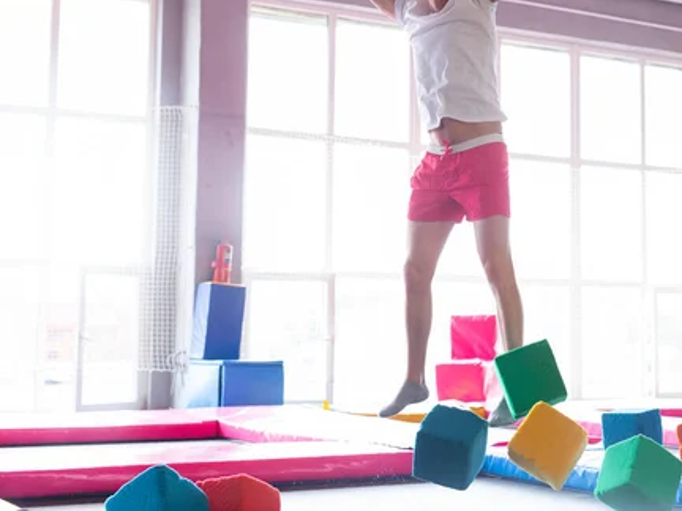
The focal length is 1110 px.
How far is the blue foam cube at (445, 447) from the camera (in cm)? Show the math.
Opposite edges: (459, 407), (442, 486)
Real span ≈ 20.2 cm
Apparent span = sqrt((459 - 442)^2 + (486 - 407)^2) = 81 px
Distance from the camera = focal length * real span / apparent span = 1110 * 20.2 / 81 = 276.8 cm
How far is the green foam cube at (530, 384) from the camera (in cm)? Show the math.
Opposite edges: (530, 343), (553, 405)
Real span ≈ 17.1 cm
Apparent span = sqrt((553 - 530)^2 + (405 - 343)^2) = 66 px
Distance from the camera = focal length * real span / apparent span = 1110 * 17.1 / 66 = 287.6 cm
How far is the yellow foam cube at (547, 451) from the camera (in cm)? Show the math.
Opposite edges: (565, 414), (529, 474)
Real span ≈ 17.6 cm
Apparent span = sqrt((565 - 529)^2 + (474 - 414)^2) = 70 px
Distance from the camera = focal length * real span / apparent span = 1110 * 17.6 / 70 = 279.1 cm
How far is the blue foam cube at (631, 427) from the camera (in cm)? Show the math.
Opposite edges: (601, 430), (662, 426)
Real span ≈ 19.2 cm
Apparent span = sqrt((662 - 601)^2 + (430 - 426)^2) = 61 px
Distance from the camera = focal length * real span / apparent span = 1110 * 19.2 / 61 = 349.4 cm
